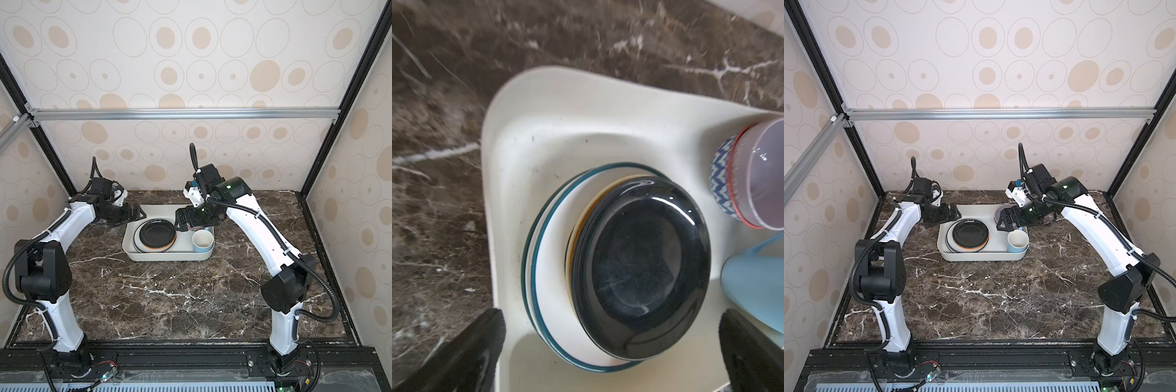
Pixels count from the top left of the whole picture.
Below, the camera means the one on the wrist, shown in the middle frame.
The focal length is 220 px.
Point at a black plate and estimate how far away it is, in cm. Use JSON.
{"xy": [640, 268], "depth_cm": 20.6}
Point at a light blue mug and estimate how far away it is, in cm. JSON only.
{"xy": [772, 291], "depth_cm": 25.0}
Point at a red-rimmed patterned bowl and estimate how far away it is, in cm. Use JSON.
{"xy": [719, 176], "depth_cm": 25.1}
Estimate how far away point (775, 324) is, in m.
0.251
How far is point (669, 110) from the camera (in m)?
0.209
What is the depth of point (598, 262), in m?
0.187
